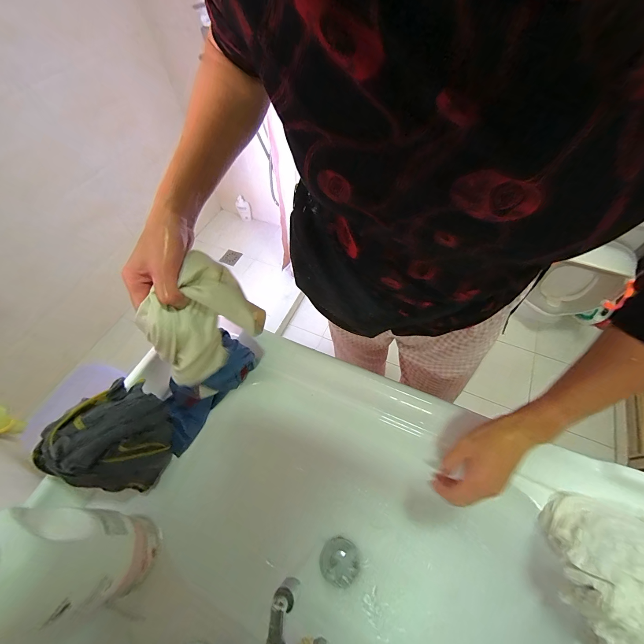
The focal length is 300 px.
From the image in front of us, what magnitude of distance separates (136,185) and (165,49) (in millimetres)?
682

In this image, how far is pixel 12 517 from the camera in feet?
0.839

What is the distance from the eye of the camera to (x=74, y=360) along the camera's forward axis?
1.378 m

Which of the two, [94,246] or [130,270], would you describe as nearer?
[130,270]

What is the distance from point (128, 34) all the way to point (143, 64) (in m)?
0.110

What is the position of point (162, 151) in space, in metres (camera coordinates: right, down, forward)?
(-0.860, -0.919, 1.617)

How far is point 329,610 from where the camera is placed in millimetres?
450

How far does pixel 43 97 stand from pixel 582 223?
166.3 centimetres

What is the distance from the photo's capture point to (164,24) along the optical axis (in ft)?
4.807

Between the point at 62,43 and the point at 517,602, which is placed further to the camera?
the point at 62,43

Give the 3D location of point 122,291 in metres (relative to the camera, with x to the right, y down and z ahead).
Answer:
(-1.038, -0.157, 1.560)

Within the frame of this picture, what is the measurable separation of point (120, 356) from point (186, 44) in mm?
1641

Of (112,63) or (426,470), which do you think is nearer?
(426,470)

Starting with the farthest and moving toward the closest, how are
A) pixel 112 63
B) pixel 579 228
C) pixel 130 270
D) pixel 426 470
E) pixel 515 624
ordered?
pixel 112 63, pixel 426 470, pixel 515 624, pixel 130 270, pixel 579 228

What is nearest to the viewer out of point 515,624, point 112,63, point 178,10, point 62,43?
point 515,624

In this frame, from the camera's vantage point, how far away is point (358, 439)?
0.557 metres

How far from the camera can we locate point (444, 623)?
41.8cm

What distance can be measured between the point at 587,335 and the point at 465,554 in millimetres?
1330

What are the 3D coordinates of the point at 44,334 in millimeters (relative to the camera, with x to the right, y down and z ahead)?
(-1187, 54, 1284)

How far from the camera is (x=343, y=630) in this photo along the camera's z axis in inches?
17.11

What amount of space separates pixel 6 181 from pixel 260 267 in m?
1.046

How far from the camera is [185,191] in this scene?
1.142ft

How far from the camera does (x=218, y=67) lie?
1.132ft
